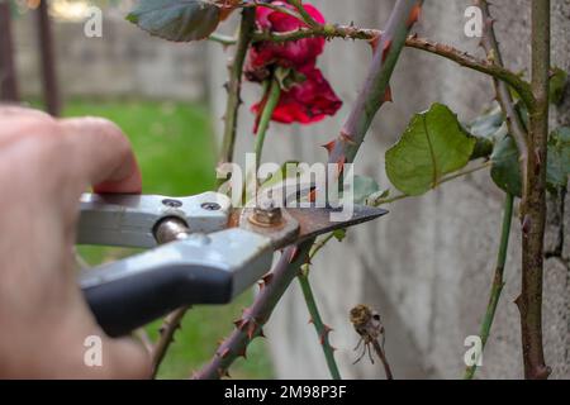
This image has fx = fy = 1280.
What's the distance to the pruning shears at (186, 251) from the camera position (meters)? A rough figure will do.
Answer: 0.56 m
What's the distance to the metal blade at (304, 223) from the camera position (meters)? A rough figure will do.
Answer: 0.65 m
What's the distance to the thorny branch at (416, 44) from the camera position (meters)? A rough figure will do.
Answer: 0.66 m
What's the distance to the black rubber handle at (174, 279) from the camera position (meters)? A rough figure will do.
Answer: 0.54 m
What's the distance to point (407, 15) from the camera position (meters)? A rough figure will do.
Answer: 0.63 m
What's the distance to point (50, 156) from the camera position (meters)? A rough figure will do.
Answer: 0.50 m
